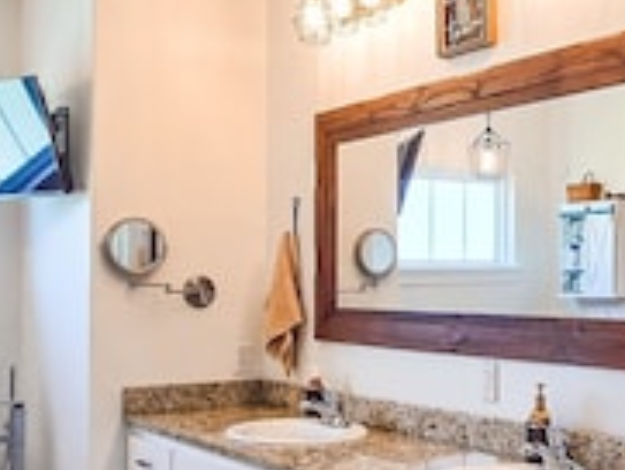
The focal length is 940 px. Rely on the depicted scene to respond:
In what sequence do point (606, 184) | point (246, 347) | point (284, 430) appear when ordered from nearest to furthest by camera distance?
point (606, 184) → point (284, 430) → point (246, 347)

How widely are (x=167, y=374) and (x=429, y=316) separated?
1103mm

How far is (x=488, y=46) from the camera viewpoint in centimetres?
259

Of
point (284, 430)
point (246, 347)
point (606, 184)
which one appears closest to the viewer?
point (606, 184)

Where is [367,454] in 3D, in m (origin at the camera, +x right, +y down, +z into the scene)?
(0.16, 0.60, 2.56)

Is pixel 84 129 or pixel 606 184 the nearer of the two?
pixel 606 184

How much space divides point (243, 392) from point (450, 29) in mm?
1607

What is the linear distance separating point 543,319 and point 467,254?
1.29 ft

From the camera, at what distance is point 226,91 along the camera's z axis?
11.9ft

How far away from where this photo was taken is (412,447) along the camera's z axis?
266 centimetres

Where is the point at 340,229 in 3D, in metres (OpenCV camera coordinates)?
(0.11, -0.01, 3.23)

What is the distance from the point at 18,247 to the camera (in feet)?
13.2

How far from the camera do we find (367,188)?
311cm

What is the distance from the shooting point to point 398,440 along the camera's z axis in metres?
2.79

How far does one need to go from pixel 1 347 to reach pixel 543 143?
247 cm

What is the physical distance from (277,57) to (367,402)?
1367 millimetres

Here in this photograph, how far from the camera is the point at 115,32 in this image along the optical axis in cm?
344

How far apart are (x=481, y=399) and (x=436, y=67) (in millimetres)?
988

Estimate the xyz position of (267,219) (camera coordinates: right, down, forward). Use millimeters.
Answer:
(-140, -52, 3678)

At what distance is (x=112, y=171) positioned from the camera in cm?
340

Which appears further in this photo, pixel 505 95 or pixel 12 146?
pixel 12 146

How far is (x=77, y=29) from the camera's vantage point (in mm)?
3562

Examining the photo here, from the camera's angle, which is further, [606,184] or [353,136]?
[353,136]
